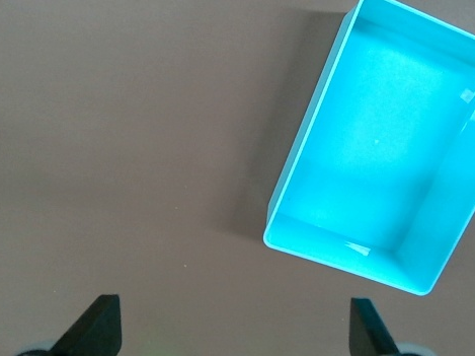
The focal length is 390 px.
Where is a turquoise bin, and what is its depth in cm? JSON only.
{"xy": [418, 109], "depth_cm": 55.3}
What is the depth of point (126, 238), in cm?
59.1
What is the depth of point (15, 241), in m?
0.58
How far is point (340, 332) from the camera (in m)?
0.65
